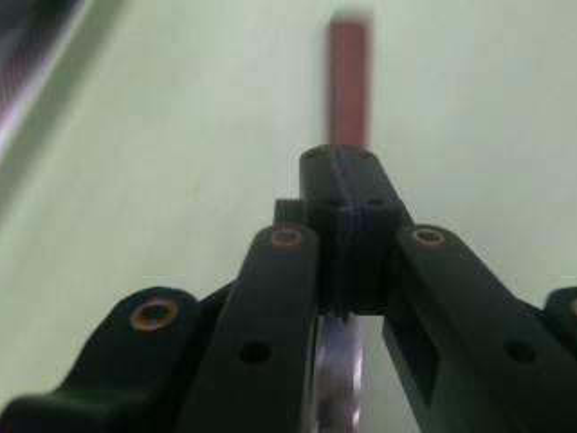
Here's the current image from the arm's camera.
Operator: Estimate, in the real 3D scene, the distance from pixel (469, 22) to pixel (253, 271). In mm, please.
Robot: 141
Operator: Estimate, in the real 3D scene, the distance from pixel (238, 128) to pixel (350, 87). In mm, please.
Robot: 45
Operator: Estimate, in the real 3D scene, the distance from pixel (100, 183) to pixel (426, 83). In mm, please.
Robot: 129
